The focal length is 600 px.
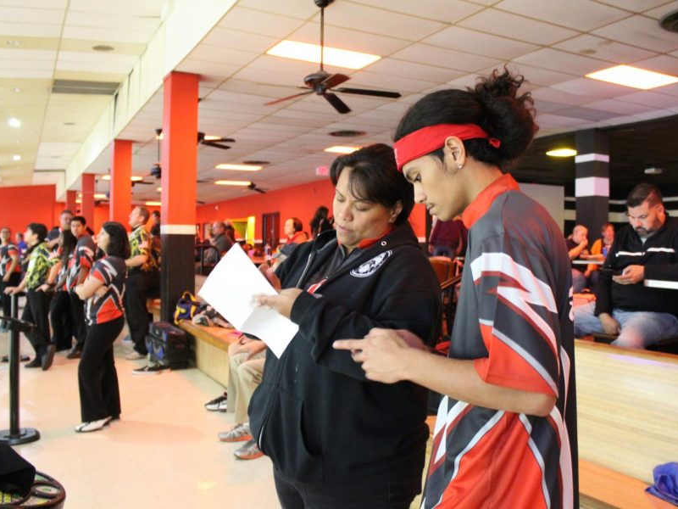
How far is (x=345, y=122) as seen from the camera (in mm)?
9859

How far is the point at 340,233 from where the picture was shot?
4.95 ft

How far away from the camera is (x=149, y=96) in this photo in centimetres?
809

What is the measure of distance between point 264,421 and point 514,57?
570 cm

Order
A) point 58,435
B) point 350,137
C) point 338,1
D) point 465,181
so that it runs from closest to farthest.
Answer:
point 465,181 < point 58,435 < point 338,1 < point 350,137

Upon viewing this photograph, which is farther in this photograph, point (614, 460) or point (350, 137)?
point (350, 137)

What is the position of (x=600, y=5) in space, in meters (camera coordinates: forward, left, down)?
(4.86, -2.14, -2.03)

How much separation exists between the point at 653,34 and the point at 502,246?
226 inches

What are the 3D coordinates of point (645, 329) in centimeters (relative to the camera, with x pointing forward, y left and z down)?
(314, -162, 40)

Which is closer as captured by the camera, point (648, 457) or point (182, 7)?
point (648, 457)

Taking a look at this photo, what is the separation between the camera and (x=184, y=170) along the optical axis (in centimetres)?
711

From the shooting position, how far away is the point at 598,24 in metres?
5.27

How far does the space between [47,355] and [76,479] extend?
3.29m

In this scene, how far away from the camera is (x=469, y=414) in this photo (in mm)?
943

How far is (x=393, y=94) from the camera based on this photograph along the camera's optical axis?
6.24 metres

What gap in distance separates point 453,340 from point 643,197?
277cm

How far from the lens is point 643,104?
26.9ft

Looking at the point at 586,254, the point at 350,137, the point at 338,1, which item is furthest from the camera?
the point at 350,137

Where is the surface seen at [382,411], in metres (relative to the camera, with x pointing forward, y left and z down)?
(1.38, -0.10, 0.36)

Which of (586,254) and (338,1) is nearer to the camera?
(338,1)

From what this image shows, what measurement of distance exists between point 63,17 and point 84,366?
15.3 feet

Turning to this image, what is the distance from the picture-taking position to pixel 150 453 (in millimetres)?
3719

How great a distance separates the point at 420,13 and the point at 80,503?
14.5 feet
